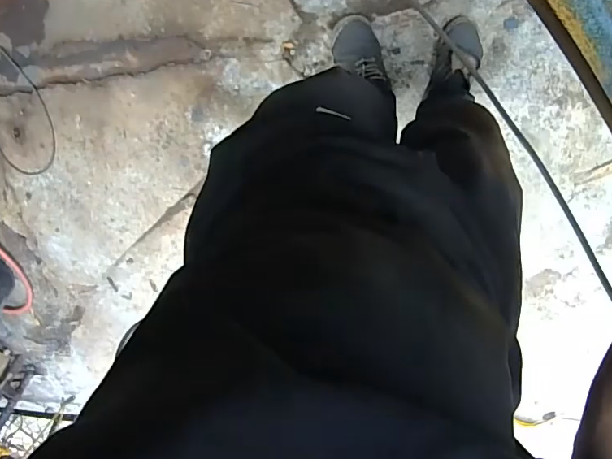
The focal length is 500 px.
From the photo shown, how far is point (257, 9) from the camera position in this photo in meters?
1.048

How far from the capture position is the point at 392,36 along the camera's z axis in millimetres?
1058

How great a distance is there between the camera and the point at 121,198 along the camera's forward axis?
1.391 meters

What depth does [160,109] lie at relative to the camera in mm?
1220

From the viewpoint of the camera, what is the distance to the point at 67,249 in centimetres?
152.2

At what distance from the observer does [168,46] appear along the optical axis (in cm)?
111.5

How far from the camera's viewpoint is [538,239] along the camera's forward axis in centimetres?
132.4

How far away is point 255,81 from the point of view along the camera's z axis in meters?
1.141

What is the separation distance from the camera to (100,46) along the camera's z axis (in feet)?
3.739
